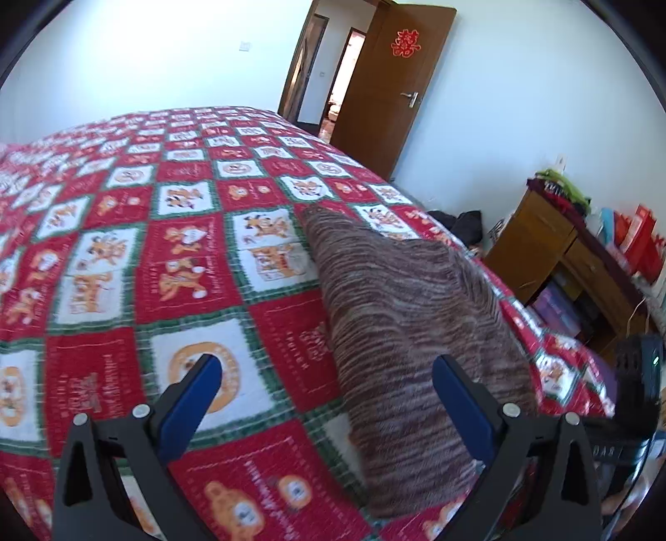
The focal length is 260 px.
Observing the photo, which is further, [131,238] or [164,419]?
[131,238]

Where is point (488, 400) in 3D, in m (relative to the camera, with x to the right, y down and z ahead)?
(0.057, 0.041, 0.069)

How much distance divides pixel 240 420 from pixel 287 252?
0.175 metres

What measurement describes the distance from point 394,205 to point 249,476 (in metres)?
0.460

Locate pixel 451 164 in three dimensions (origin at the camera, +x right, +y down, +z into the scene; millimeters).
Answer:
(991, -943, 1677)

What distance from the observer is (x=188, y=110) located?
806 millimetres

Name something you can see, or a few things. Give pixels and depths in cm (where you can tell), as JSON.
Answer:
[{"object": "brown striped knit garment", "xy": [395, 312], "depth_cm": 18.5}, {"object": "wooden cabinet", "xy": [553, 250]}, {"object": "open wooden door", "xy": [391, 96], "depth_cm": 179.1}]

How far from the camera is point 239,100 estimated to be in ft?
5.354

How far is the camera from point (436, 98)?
155.2cm

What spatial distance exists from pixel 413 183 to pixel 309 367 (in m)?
2.203

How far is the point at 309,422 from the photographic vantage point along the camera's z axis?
0.486 feet

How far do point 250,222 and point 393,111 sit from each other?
88.06 inches

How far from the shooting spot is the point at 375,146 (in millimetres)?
2127

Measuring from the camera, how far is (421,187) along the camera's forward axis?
196.3 centimetres

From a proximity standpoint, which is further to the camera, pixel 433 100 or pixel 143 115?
pixel 433 100

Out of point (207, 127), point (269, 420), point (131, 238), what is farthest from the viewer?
point (207, 127)

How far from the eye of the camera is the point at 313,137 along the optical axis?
28.24 inches

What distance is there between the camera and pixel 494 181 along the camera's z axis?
141.7 cm
